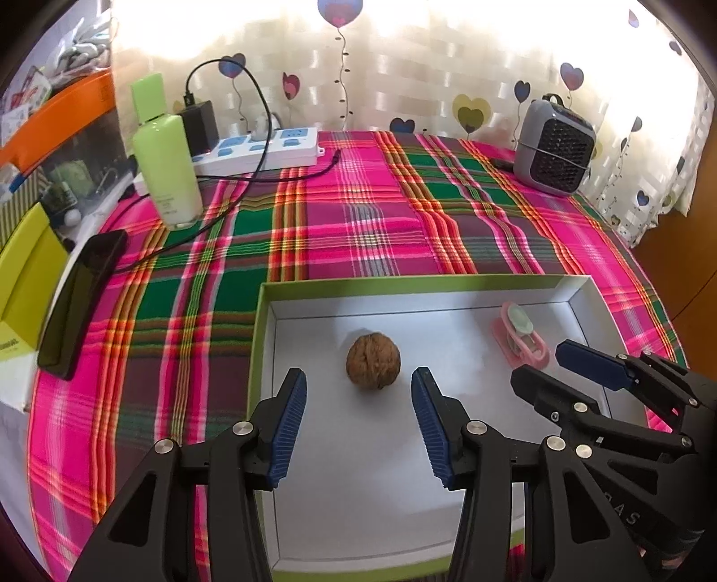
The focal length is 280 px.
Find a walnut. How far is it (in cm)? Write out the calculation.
Pixel: (373, 361)
Edges: (373, 332), (373, 391)
Size in pixels = 391 - 332 = 59 px
Real size ≈ 3.0 cm
Depth = focal length * real size / size in pixels = 280 * 3.0 / 59 = 14.2 cm
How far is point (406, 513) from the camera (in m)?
0.11
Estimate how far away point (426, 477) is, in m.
0.12
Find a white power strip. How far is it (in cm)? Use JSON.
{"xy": [295, 154], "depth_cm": 27.2}
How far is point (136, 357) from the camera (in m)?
0.15
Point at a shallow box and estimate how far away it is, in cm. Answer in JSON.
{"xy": [578, 293], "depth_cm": 17.6}
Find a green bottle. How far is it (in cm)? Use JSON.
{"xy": [166, 170], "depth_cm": 17.2}
